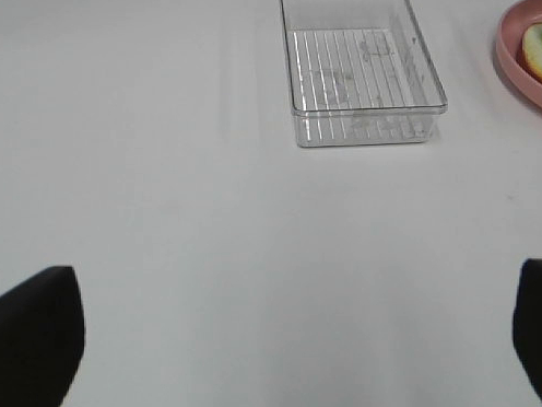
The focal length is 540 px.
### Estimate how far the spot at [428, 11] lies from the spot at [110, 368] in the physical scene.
48.9 cm

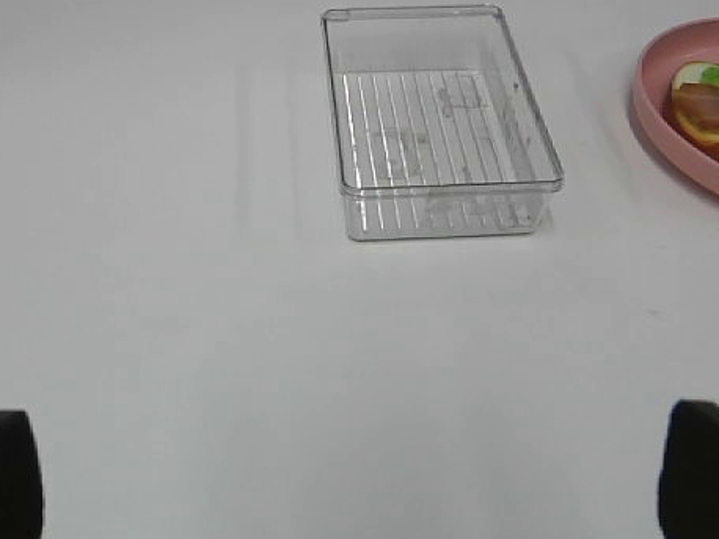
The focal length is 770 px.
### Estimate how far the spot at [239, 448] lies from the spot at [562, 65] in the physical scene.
39.5 cm

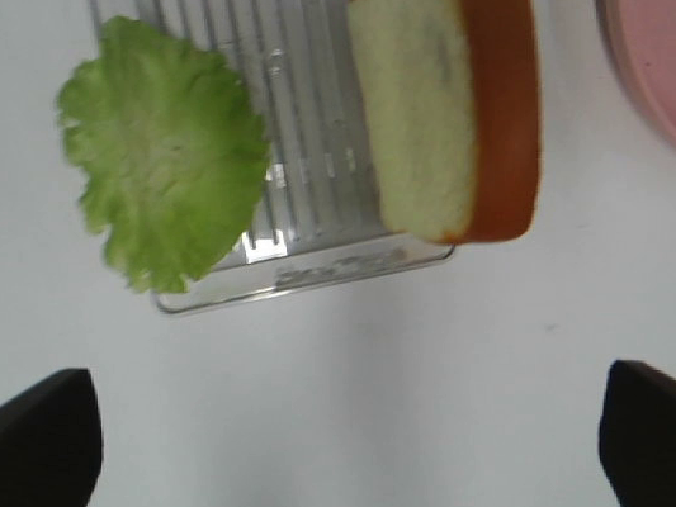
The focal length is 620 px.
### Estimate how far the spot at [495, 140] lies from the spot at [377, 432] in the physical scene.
20.6 cm

